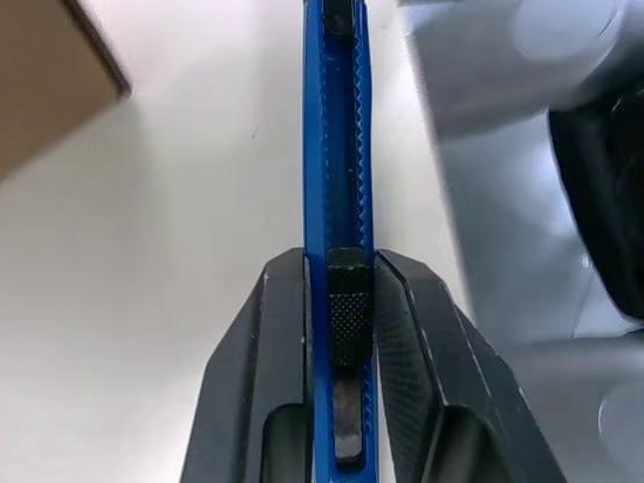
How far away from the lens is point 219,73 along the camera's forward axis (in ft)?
0.435

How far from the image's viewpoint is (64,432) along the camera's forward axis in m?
0.111

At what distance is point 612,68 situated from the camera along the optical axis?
26.7 centimetres

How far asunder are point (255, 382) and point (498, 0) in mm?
296

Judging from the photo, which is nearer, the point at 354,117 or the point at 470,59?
the point at 354,117

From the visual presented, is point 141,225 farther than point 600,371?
No

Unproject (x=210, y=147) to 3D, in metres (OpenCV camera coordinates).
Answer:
(-0.031, -0.026, 0.128)

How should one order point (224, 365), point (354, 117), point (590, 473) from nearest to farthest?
1. point (224, 365)
2. point (354, 117)
3. point (590, 473)

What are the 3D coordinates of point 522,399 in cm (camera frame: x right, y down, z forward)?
(2.6, 2.1, 6.2)

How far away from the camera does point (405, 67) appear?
0.136 metres

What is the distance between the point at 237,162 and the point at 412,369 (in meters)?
0.080

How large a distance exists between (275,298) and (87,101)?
8.4 cm

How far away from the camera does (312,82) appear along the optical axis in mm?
102

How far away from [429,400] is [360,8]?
0.291 feet

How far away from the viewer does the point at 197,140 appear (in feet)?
0.419

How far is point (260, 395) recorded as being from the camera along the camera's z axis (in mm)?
60

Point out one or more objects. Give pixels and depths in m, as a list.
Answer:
- blue cutter (340, 175): 0.099 m

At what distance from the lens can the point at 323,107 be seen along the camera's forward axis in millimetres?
102
